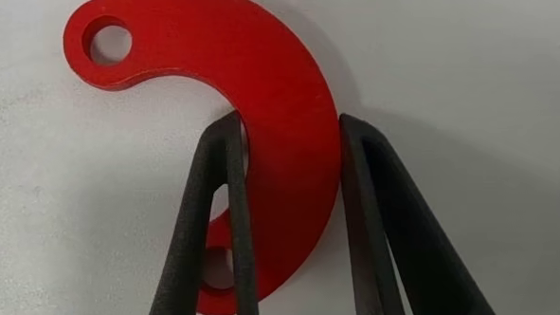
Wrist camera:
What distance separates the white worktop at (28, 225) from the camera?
about 12.5 centimetres
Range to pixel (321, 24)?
about 12.6 centimetres
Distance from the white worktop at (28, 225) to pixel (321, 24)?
about 7.4 centimetres
